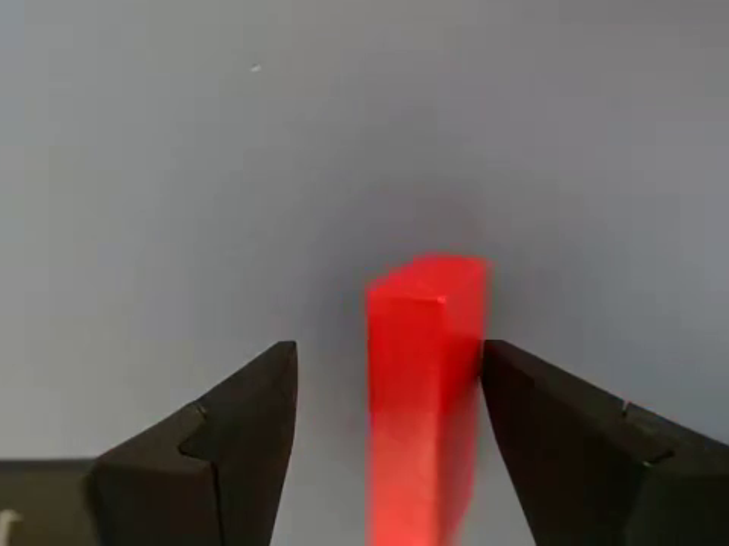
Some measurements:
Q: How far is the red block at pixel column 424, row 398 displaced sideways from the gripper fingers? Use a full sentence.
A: Centering the tool tip on the red block at pixel column 424, row 398 calls for a sideways translation of 0.5 cm right.
